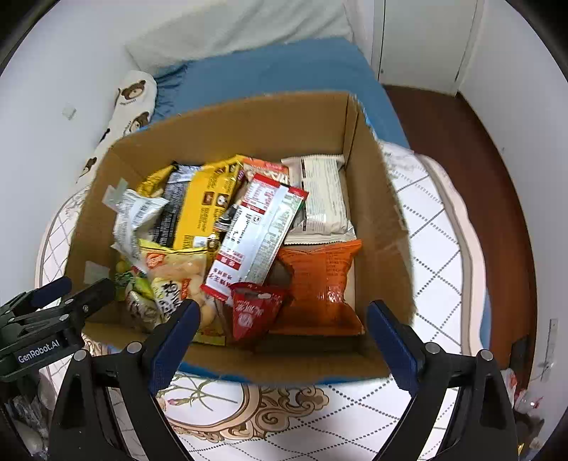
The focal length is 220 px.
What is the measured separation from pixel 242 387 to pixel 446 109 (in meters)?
2.142

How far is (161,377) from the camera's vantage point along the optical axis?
6.3 centimetres

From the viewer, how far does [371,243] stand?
0.598 feet

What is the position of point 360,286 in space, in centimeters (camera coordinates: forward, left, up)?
(20.5, -7.8, -4.5)

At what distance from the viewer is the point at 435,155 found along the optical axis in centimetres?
107.0

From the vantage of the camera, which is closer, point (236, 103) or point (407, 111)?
point (236, 103)

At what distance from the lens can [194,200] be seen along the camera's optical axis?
241 millimetres

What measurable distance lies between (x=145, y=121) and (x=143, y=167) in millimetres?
1003

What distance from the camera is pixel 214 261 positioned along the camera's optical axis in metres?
0.231

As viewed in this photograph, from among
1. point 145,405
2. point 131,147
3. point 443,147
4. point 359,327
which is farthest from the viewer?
point 443,147

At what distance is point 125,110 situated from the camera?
0.870 metres

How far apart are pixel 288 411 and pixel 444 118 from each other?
1.962 meters

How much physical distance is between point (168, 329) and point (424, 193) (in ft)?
1.083

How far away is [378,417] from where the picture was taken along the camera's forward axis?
6.47 inches

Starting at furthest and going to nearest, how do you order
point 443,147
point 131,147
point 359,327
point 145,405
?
point 443,147 > point 131,147 > point 359,327 > point 145,405

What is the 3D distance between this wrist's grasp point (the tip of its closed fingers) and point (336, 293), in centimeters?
6.8

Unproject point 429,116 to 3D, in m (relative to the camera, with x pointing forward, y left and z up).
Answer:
(1.172, -1.115, 0.942)

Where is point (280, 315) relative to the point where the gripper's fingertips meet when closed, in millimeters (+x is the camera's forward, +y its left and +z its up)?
(60, 3, -30)

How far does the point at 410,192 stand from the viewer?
0.259 metres

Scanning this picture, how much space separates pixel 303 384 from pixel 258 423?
0.157 meters

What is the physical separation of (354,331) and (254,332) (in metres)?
0.089

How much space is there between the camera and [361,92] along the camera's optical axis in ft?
2.439

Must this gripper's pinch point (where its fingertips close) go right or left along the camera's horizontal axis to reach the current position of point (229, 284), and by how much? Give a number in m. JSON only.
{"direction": "left", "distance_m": 0.050}

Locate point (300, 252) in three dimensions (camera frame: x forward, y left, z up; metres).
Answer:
(0.205, -0.017, -0.011)

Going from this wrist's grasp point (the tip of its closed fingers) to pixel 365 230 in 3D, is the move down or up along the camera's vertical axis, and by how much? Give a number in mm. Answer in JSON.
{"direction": "up", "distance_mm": 47}
